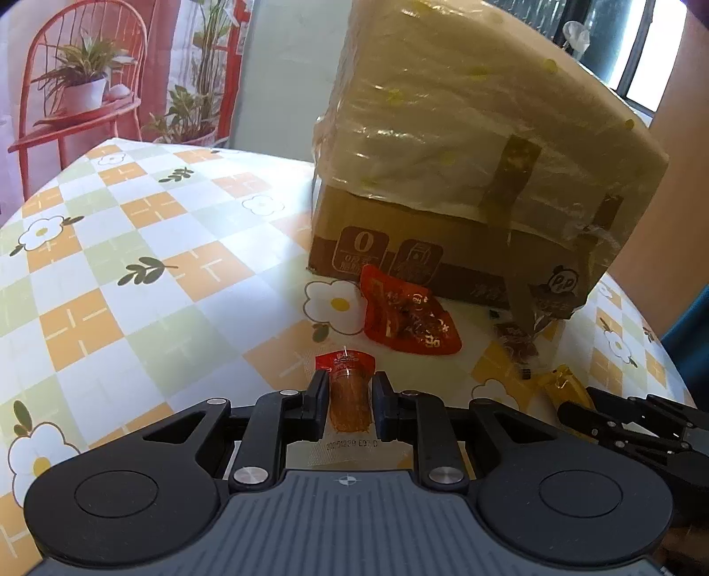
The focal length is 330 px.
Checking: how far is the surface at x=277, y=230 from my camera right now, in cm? 29.8 centimeters
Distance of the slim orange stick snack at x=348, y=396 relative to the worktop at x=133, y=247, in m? 0.222 meters
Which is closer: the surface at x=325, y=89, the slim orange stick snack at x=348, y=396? The slim orange stick snack at x=348, y=396
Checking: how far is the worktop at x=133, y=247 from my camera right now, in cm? 23.1 centimeters
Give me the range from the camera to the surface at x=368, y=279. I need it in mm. 248 millimeters
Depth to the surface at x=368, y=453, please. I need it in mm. 171 millimeters
